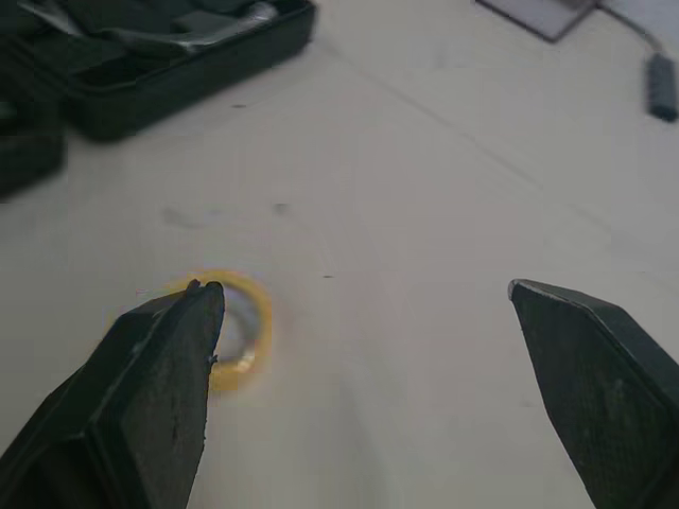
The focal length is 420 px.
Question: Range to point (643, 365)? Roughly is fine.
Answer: That's 2 inches.

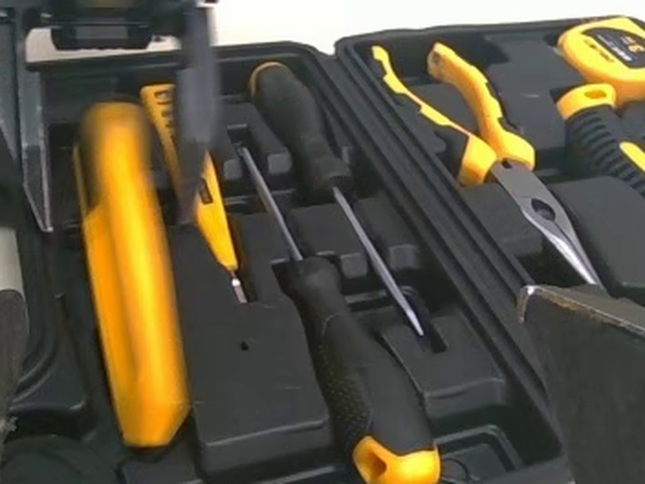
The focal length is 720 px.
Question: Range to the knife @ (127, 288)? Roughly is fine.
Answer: That's 8 inches.

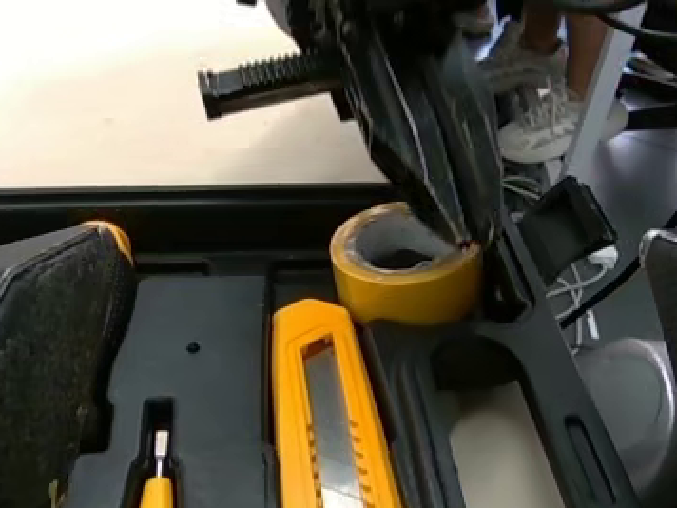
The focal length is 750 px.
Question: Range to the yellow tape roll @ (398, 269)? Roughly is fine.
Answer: That's 9 inches.

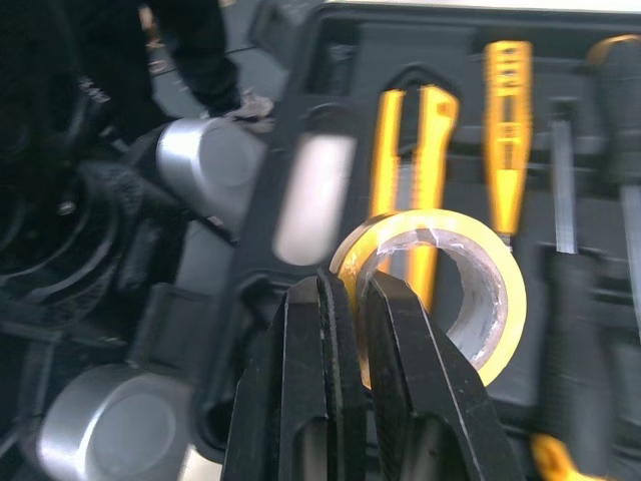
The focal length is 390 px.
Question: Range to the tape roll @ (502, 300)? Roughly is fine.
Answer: That's 4 inches.

